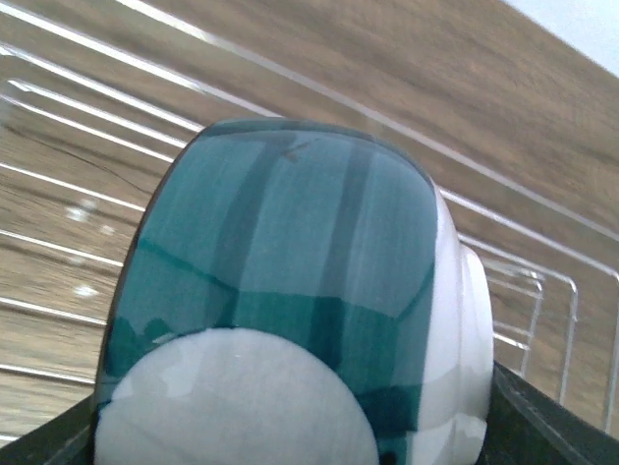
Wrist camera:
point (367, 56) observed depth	287 millimetres
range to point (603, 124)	380 millimetres
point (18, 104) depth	206 millimetres
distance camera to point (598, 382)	355 millimetres
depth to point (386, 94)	291 millimetres
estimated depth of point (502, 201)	326 millimetres
